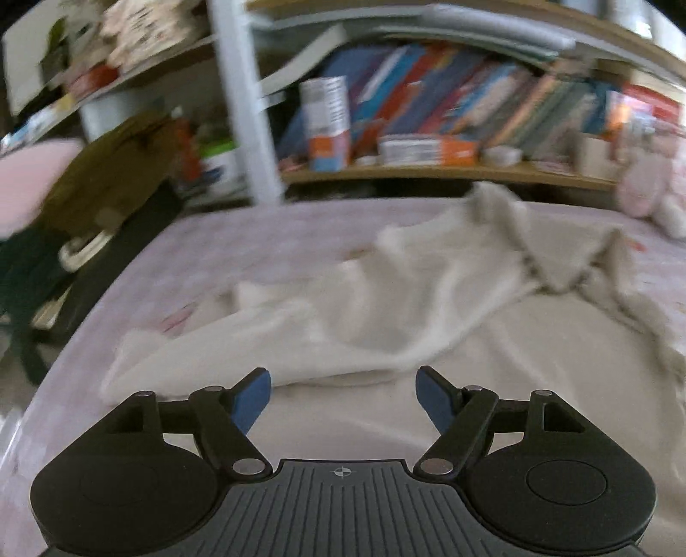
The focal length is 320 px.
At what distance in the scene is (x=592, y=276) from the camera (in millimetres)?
246

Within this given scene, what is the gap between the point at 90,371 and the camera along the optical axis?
0.242 metres

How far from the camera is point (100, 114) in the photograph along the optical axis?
1.544 ft

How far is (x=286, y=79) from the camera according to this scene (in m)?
0.391

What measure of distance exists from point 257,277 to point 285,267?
0.031 meters

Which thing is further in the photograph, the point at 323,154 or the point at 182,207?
the point at 182,207

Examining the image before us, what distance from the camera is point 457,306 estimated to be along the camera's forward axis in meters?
0.257

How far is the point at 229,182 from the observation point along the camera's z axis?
52.8 centimetres

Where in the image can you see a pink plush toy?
(648, 189)

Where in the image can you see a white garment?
(429, 300)

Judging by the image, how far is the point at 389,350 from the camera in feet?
0.737

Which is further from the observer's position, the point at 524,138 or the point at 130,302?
the point at 524,138

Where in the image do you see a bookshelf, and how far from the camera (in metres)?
(450,172), 0.434 metres

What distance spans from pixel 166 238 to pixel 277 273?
0.845 ft

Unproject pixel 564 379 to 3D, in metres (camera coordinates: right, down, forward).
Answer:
(0.156, 0.059, 0.182)

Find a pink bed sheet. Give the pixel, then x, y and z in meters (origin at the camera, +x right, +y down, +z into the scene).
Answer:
(240, 249), at (-0.129, -0.058, 0.383)

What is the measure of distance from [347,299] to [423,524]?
24.0 centimetres

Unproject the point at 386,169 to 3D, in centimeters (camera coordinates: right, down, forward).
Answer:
(6.4, -18.8, 44.7)

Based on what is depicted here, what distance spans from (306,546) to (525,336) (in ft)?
0.763

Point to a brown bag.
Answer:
[116, 180]

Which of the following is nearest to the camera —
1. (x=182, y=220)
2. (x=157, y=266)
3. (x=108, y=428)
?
(x=108, y=428)

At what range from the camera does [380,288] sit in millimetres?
287
